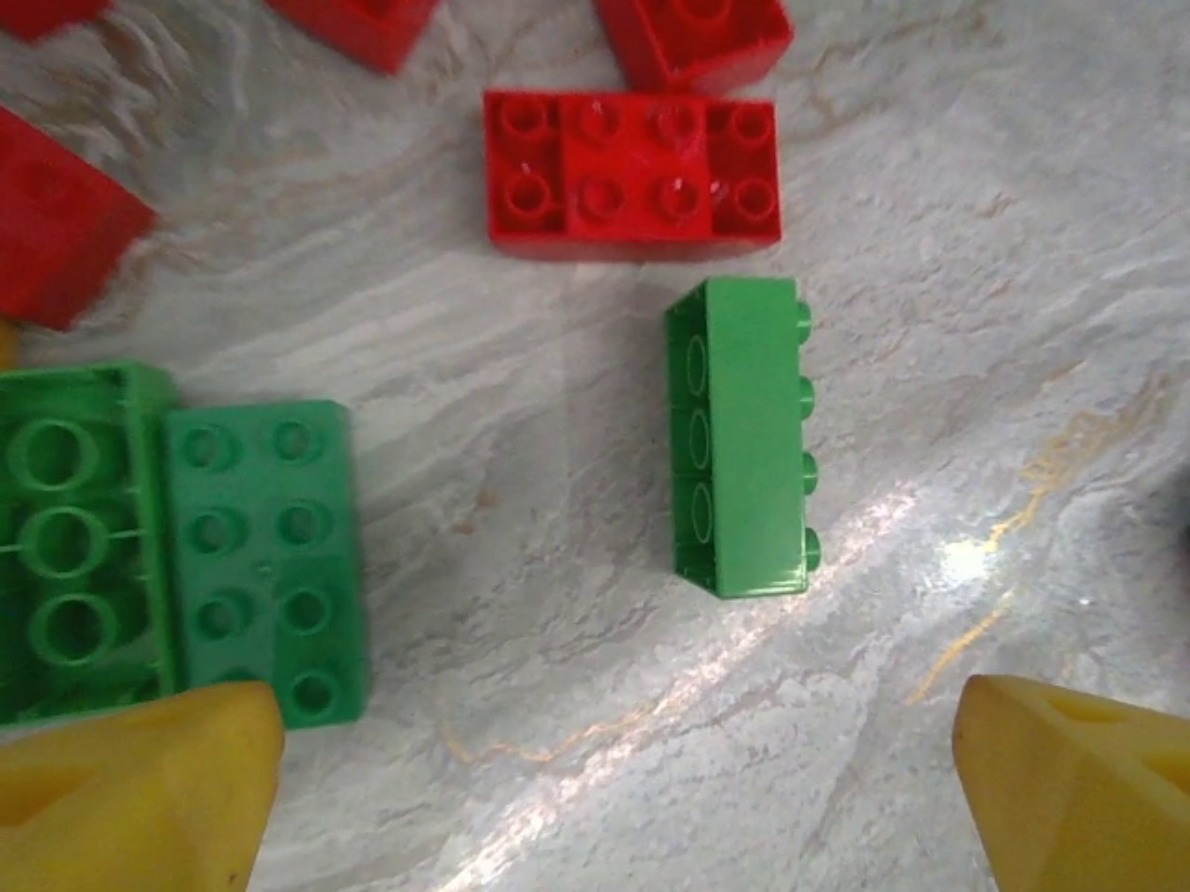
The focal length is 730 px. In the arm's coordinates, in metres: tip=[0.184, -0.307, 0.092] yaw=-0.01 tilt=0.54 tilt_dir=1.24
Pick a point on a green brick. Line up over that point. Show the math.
Green brick: at (742, 437)
Where the gripper would land: (552, 621)
Gap right in the image: about 0.035 m
Gap up in the image: about 0.039 m
Image right, in the arm's axes = (cos(yaw), sin(yaw)) = (cos(-0.01), sin(-0.01)) = (1.000, -0.010)
Image up, in the arm's axes = (-sin(yaw), cos(yaw)) = (0.010, 1.000)
Move = gap right * image right + gap up * image up = 0.035 * (1.000, -0.010) + 0.039 * (0.010, 1.000) = (0.035, 0.039) m
Target = tip + move = (0.184, -0.307) + (0.035, 0.039) = (0.219, -0.268) m
Length of the move = sqrt(0.035^2 + 0.039^2) = 0.052 m
Lined up already (within 0.02 m)? 0.052 >= 0.02, so no
